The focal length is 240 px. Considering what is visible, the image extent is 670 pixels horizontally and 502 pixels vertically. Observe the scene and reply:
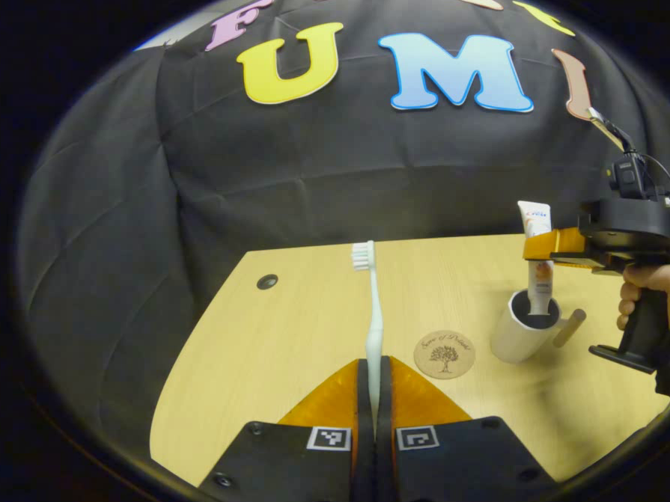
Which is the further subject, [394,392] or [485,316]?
[485,316]

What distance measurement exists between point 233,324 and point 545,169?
3.339 ft

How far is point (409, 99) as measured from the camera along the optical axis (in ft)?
1.665

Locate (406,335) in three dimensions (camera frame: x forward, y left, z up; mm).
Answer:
(403, -128, -178)

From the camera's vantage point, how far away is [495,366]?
28.3 cm

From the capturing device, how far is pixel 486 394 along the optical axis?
9.63 inches

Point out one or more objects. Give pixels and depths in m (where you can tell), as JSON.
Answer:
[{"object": "white cup", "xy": [524, 337], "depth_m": 0.233}, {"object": "wooden desktop", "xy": [282, 338], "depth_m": 0.459}, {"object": "round cork coaster", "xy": [445, 354], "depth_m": 0.344}, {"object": "black cloth wall", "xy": [357, 173], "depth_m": 0.655}, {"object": "white toothbrush", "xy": [375, 338]}, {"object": "toothpaste tube", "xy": [538, 263], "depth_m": 0.235}]

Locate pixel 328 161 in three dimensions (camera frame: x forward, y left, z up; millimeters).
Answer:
(653, 27, 295)

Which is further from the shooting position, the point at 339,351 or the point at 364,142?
the point at 364,142

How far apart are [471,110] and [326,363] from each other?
784 millimetres

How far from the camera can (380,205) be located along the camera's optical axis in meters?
0.691

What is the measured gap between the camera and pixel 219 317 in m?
0.553

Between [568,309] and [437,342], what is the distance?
0.323m

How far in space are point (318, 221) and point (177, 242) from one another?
594 millimetres

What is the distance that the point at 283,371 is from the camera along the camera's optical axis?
38.4 cm

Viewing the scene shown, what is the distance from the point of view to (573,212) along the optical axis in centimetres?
50.7

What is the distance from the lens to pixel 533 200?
547mm

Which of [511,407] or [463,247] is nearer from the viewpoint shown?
[511,407]
